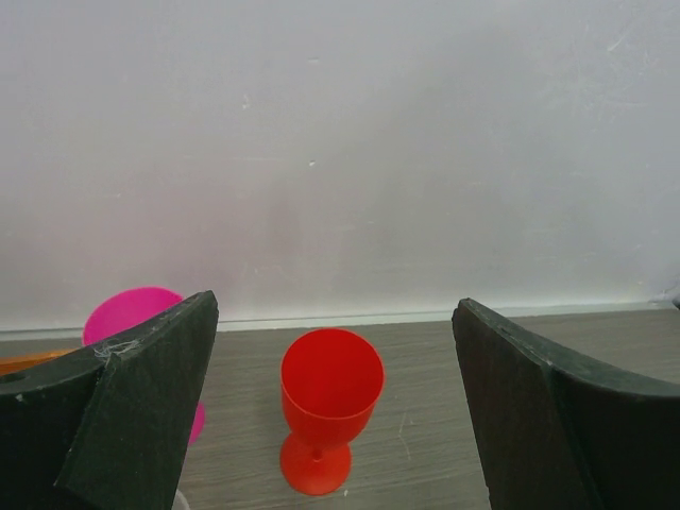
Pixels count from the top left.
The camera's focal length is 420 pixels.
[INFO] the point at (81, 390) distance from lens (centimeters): 7
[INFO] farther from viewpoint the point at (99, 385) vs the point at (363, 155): point at (363, 155)
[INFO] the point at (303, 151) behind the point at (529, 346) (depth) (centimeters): 32
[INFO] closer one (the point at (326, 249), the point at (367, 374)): point at (367, 374)
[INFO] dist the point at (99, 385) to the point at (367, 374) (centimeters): 29
